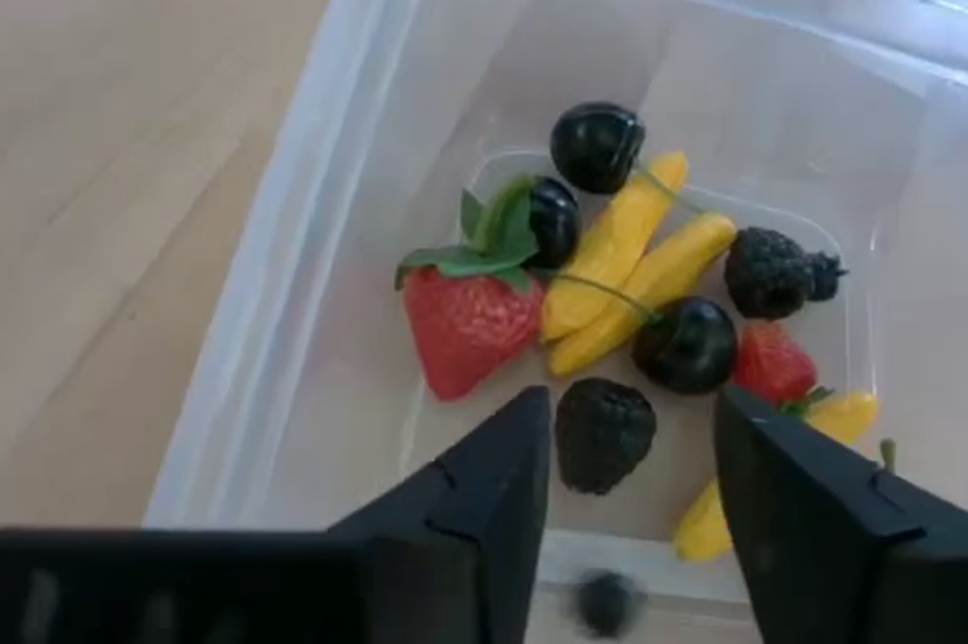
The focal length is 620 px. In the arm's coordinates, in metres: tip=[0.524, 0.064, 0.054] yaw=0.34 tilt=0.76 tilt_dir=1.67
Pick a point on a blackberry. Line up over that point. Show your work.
Blackberry: at (606, 433)
Going straight down, the gripper lands at: (583, 440)
Gap right in the picture ≈ 0.006 m
Gap up in the picture ≈ 0.001 m
Picture right, in the arm's axes = (cos(yaw), sin(yaw)) = (cos(0.34), sin(0.34)) = (0.943, 0.333)
Picture up, in the arm's axes = (-sin(yaw), cos(yaw)) = (-0.333, 0.943)
Move = gap right × picture right + gap up × picture up = 0.006 × (0.943, 0.333) + 0.001 × (-0.333, 0.943) = (0.005, 0.003) m
New position = tip + move = (0.524, 0.064) + (0.005, 0.003) = (0.529, 0.067) m
Length of the move = √(0.005² + 0.003²) = 0.006 m
Already lined up (within 0.02 m)? 0.006 < 0.02, so yes
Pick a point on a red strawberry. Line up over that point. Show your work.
Red strawberry: at (465, 324)
Going straight down, the gripper lands at: (583, 440)
Gap right in the picture ≈ -0.026 m
Gap up in the picture ≈ 0.021 m
Picture right, in the arm's axes = (cos(yaw), sin(yaw)) = (cos(0.34), sin(0.34)) = (0.943, 0.333)
Picture up, in the arm's axes = (-sin(yaw), cos(yaw)) = (-0.333, 0.943)
Move = gap right × picture right + gap up × picture up = -0.026 × (0.943, 0.333) + 0.021 × (-0.333, 0.943) = (-0.032, 0.011) m
New position = tip + move = (0.524, 0.064) + (-0.032, 0.011) = (0.492, 0.075) m
Length of the move = √((-0.032)² + 0.011²) = 0.034 m
Already lined up (within 0.02 m)? 0.034 ≥ 0.02, so no
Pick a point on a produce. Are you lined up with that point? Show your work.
Produce: at (624, 261)
Going straight down, the gripper lands at: (583, 440)
Gap right in the picture ≈ 0.010 m
Gap up in the picture ≈ 0.042 m
Picture right, in the arm's axes = (cos(yaw), sin(yaw)) = (cos(0.34), sin(0.34)) = (0.943, 0.333)
Picture up, in the arm's axes = (-sin(yaw), cos(yaw)) = (-0.333, 0.943)
Move = gap right × picture right + gap up × picture up = 0.010 × (0.943, 0.333) + 0.042 × (-0.333, 0.943) = (-0.005, 0.043) m
New position = tip + move = (0.524, 0.064) + (-0.005, 0.043) = (0.519, 0.107) m
Length of the move = √((-0.005)² + 0.043²) = 0.043 m
Lined up (within 0.02 m)? 0.043 ≥ 0.02, so no
